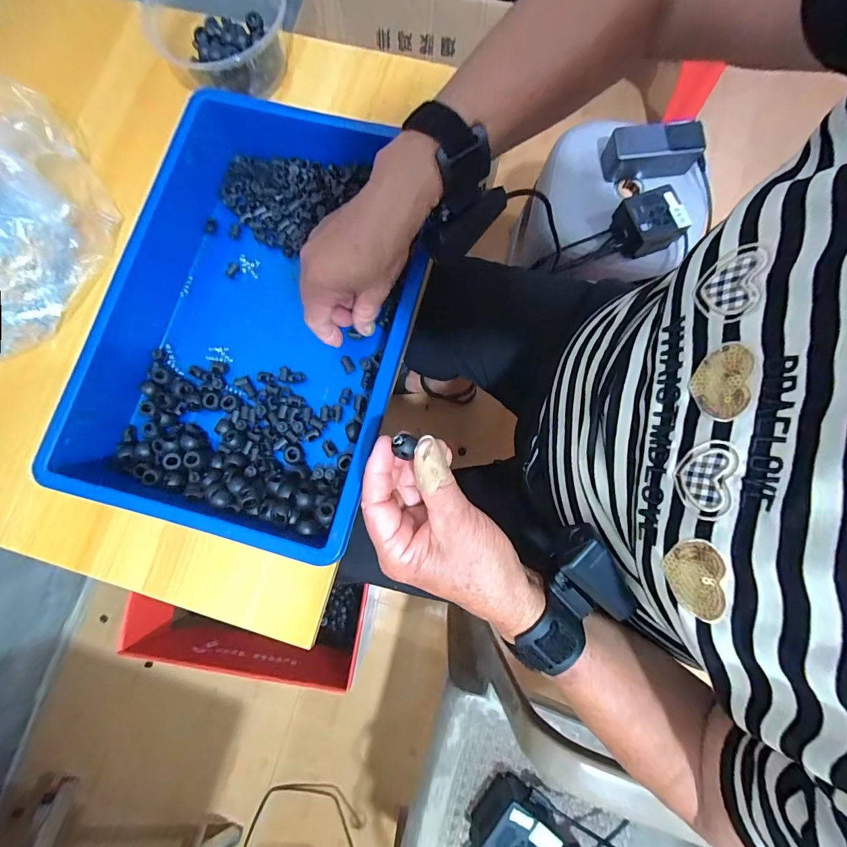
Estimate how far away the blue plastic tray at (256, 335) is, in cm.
34.2
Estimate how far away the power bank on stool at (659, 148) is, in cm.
59.5
